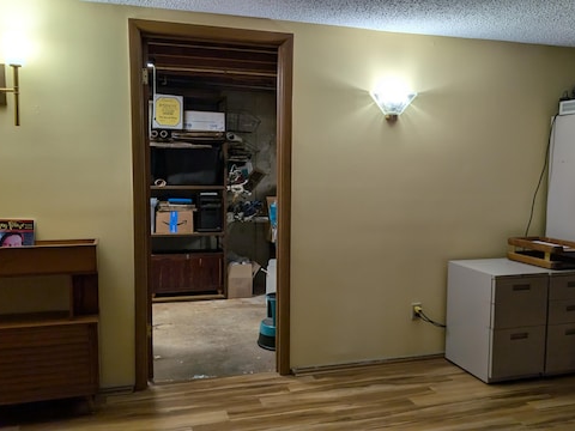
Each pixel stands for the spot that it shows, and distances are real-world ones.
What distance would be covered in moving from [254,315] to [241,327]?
0.39m

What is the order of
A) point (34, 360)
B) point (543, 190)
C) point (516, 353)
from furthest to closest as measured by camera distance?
point (543, 190), point (516, 353), point (34, 360)

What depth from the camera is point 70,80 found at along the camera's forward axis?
288 centimetres

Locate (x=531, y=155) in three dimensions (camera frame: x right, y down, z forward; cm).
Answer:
(176, -44, 366)

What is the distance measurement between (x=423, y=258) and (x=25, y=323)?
2.43m

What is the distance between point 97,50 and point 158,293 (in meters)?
3.11

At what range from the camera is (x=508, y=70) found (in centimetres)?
356

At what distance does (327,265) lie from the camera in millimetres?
3361

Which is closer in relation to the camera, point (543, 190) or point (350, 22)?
point (350, 22)

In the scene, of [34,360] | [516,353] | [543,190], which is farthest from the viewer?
[543,190]

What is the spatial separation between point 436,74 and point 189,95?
10.0 feet

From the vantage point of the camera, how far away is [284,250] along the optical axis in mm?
3271

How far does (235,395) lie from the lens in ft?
10.0

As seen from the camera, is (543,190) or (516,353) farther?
(543,190)

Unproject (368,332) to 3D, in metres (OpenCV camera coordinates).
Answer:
(0.55, 0.79, 3.47)

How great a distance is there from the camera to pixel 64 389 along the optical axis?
2.72 meters

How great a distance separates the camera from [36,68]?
2.83m

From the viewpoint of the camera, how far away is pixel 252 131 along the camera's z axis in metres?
5.96

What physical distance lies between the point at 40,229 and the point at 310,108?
1.71 meters

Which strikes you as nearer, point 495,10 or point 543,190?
point 495,10

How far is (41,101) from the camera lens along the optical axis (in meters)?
2.85

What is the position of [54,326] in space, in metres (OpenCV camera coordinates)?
(-1.18, 0.56, 2.68)

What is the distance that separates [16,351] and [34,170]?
0.95 meters
